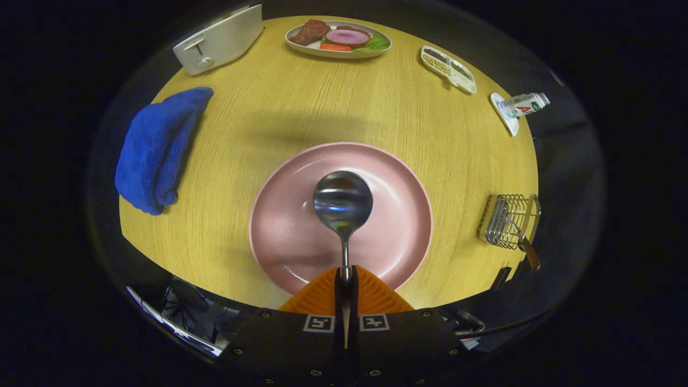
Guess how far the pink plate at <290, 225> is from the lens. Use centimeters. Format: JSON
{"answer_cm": 17.9}

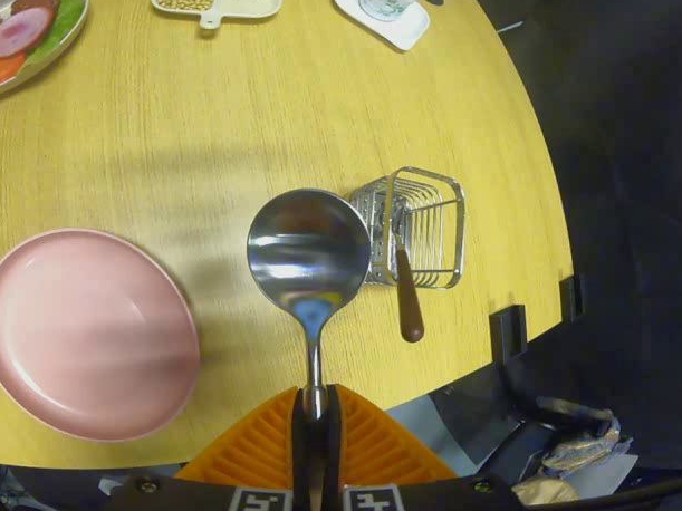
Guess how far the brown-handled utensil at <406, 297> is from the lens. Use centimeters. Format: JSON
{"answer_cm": 23.3}

